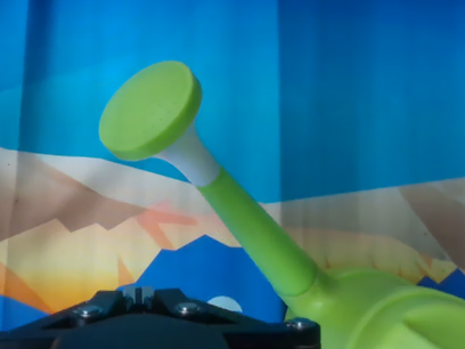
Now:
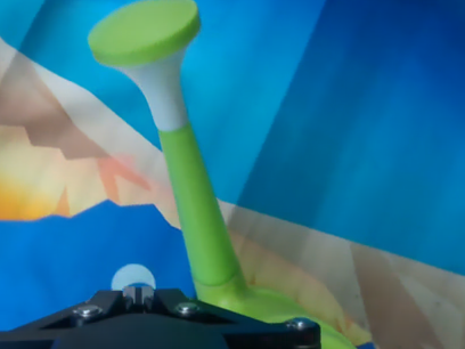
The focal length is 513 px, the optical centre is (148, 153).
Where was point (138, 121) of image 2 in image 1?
[159, 166]
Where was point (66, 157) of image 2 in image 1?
[107, 229]
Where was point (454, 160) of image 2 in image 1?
[459, 69]
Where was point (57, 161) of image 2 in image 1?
[100, 235]
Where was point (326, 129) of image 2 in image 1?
[331, 94]
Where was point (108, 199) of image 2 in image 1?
[162, 248]
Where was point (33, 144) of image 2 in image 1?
[71, 230]
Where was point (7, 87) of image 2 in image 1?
[24, 188]
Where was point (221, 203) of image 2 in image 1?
[267, 206]
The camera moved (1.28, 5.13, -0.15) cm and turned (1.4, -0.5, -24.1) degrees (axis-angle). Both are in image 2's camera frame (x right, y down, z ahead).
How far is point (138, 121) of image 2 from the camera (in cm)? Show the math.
Match in image 1: (159, 166)
Lens distortion: small
Corrected for the turn = (159, 166) rotated by (-1.4, 0.5, 24.1) degrees = (154, 182)
Disparity in y = 182 - 121 = 61 px
Pixels from centre = 182 - 153 = 29 px
Depth = (focal length * move down - pixels from centre * move ahead) / disparity = (513 * 5.13 - 29 * (-0.15)) / 61 = (2631.69 - (-4.35)) / 61 = 2636.04 / 61 = 43.2 cm
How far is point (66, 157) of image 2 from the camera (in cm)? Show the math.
Match in image 1: (107, 229)
Lens distortion: small
Corrected for the turn = (107, 229) rotated by (-1.4, 0.5, 24.1) degrees = (81, 219)
Disparity in y = 219 - 157 = 62 px
Pixels from centre = 219 - 153 = 66 px
Depth = (focal length * move down - pixels from centre * move ahead) / disparity = (513 * 5.13 - 66 * (-0.15)) / 62 = (2631.69 - (-9.9)) / 62 = 2641.59 / 62 = 42.6 cm
